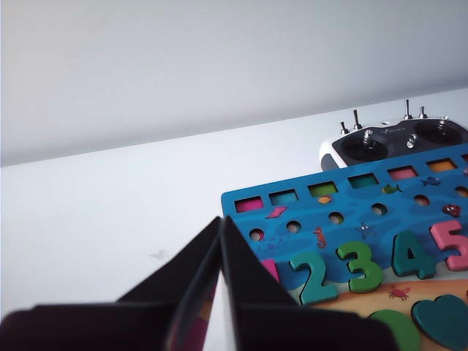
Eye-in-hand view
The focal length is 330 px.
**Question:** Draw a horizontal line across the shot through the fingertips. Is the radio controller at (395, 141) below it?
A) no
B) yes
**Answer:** A)

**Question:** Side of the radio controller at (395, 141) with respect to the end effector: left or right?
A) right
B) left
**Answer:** A)

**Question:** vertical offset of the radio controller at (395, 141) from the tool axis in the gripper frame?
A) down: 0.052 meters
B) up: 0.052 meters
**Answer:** A)

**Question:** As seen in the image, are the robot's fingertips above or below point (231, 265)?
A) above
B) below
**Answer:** A)

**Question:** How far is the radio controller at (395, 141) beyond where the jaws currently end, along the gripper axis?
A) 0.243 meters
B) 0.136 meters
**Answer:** A)

